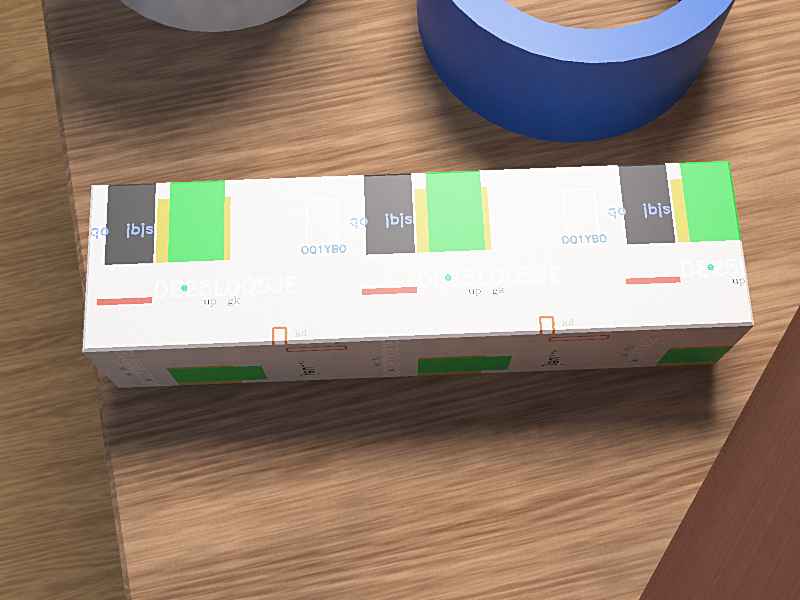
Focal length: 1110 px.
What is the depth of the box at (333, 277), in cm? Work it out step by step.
Actual span ≈ 17.4 cm
Endpoints: (86, 287), (744, 262)
Span in pixels = √((744 − 86)² + (287 − 262)²) = 658 px
Distance from the camera = focal length × actual span / span in pixels = 1110 × 17.4 / 658 = 29.4 cm
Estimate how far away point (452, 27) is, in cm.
32.0
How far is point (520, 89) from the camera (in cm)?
32.3
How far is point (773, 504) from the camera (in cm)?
21.5
